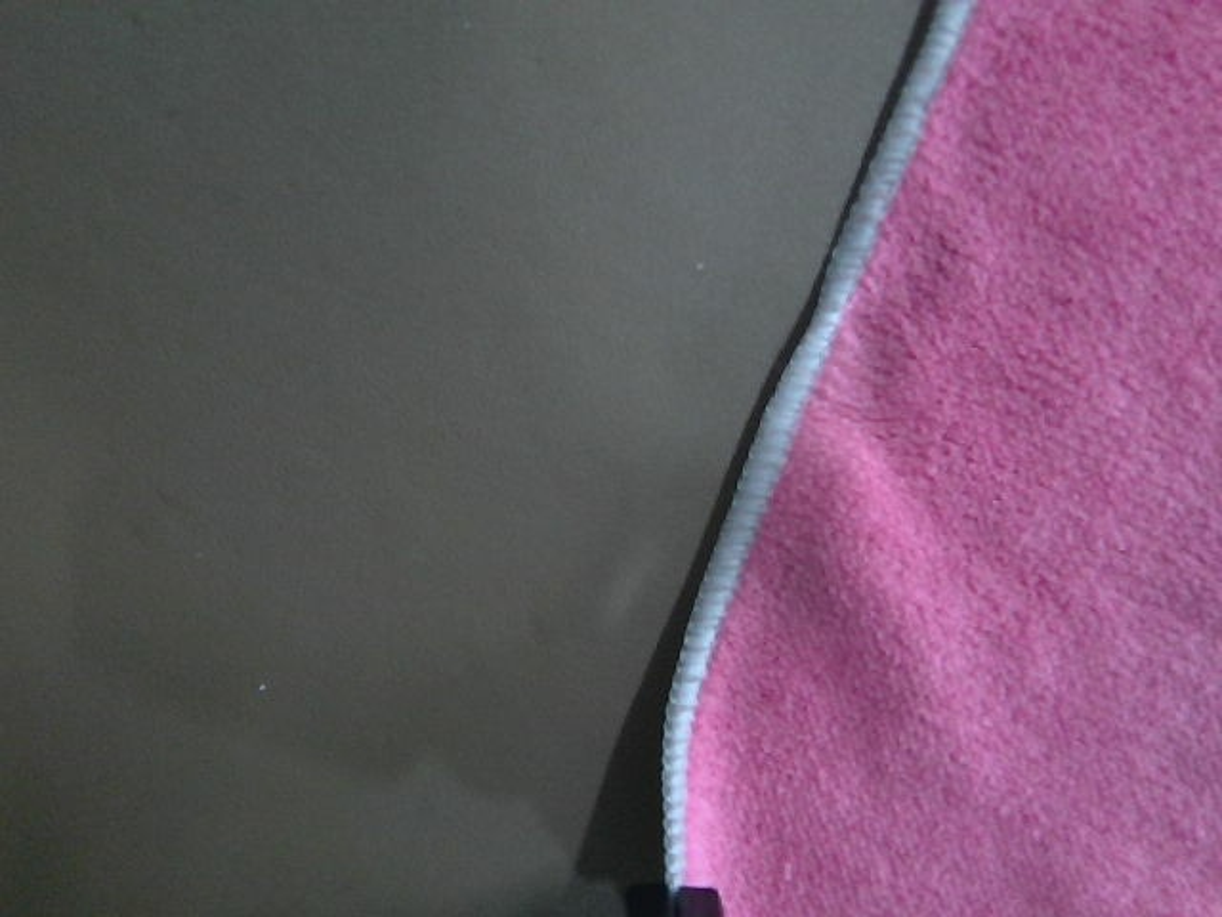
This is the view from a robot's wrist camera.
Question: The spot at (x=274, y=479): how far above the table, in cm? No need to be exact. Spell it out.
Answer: zero centimetres

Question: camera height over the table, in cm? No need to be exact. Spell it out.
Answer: sixteen centimetres

